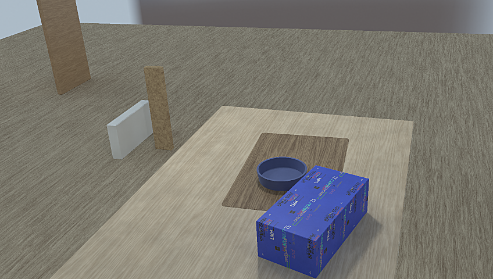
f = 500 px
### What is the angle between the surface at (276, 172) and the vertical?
90 degrees

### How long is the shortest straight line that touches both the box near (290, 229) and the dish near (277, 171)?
0.050 m

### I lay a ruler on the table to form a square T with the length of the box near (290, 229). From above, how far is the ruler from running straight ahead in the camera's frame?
56 degrees

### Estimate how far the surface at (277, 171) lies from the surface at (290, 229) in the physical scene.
0.351 m

